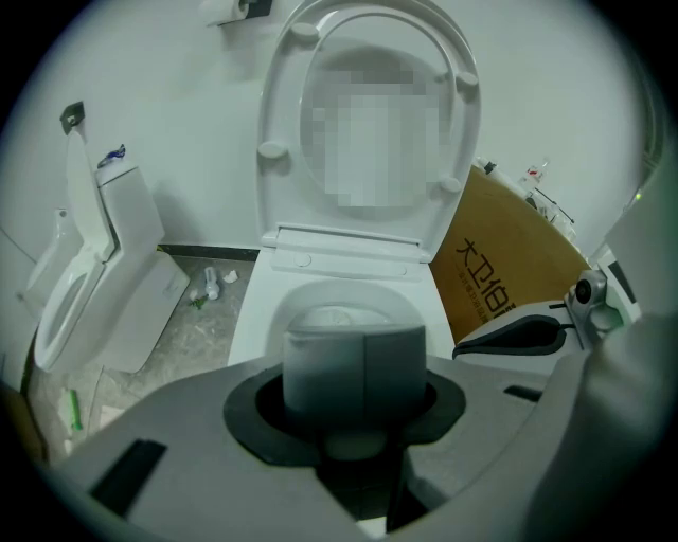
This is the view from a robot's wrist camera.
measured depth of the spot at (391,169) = 24.0 centimetres
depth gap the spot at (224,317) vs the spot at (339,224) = 30.1 centimetres
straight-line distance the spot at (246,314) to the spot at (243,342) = 4.3 centimetres
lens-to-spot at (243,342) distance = 19.2 centimetres
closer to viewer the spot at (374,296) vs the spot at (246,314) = the spot at (246,314)
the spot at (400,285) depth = 30.8 centimetres
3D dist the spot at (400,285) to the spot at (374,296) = 6.0 centimetres
